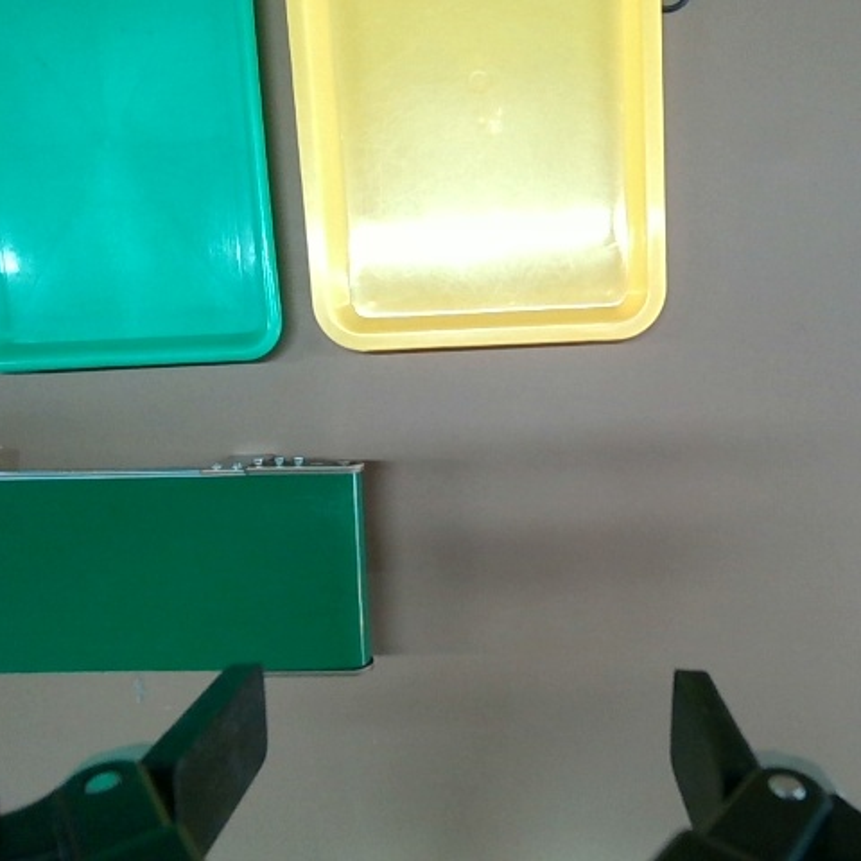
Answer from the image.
Q1. Before grasping the green tray at pixel (180, 569), does the gripper need to go left?
A1. Yep

Q2. The green tray at pixel (180, 569): still ahead of the fingertips after they advance 10 cm in the direction they face?
A2. Yep

